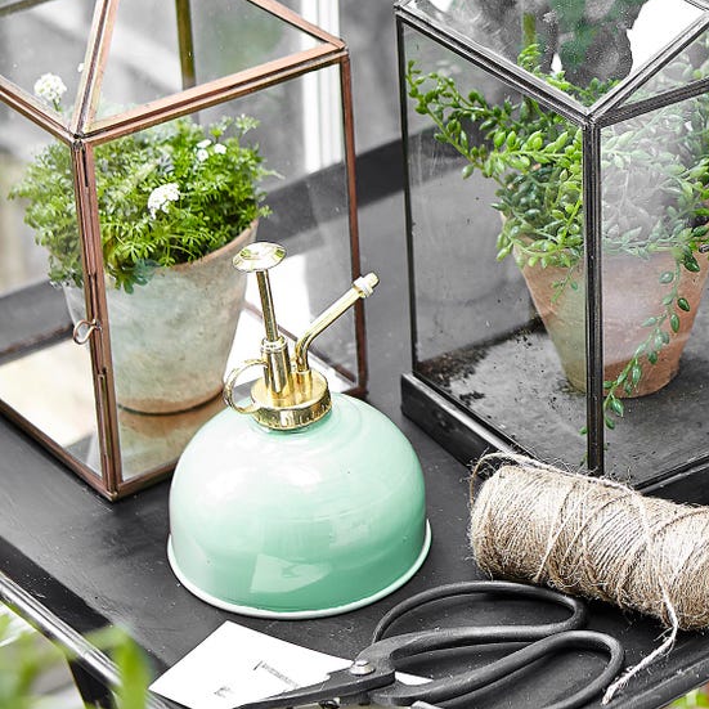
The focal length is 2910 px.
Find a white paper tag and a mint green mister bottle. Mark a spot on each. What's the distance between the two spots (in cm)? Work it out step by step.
White paper tag: at (279, 669), depth ≈ 118.1 cm
Mint green mister bottle: at (296, 483), depth ≈ 120.2 cm
Difference in the image plane ≈ 7.3 cm
Depth difference = 120.2 - 118.1 = 2.1 cm
Distance = √(difference in the image plane² + depth difference²) = √(7.3² + 2.1²) = 7.6 cm
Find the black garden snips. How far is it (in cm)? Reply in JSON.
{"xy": [490, 644], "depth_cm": 120.5}
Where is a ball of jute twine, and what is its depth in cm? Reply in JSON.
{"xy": [605, 544], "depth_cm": 120.2}
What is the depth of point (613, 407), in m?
1.255
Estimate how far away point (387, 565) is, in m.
1.231
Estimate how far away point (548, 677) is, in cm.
119.6
